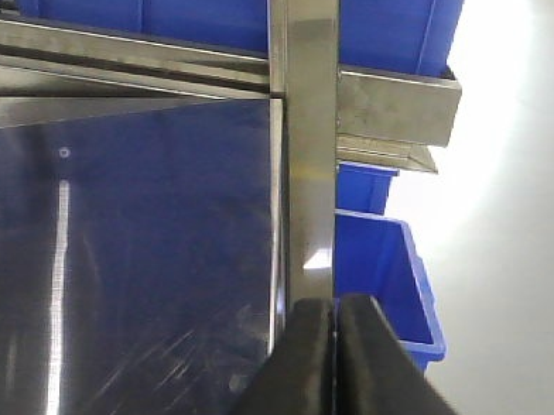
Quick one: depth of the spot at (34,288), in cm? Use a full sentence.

From the lens, the spot at (34,288) is about 38.8 cm away.

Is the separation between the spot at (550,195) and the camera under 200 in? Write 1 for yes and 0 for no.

1

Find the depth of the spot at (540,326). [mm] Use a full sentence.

Looking through the camera, the spot at (540,326) is about 1529 mm away.

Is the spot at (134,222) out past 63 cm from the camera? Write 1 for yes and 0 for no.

0

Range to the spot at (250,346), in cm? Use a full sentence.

The depth of the spot at (250,346) is 34.5 cm.

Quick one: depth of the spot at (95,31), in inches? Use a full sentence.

The distance between the lens and the spot at (95,31) is 26.0 in.

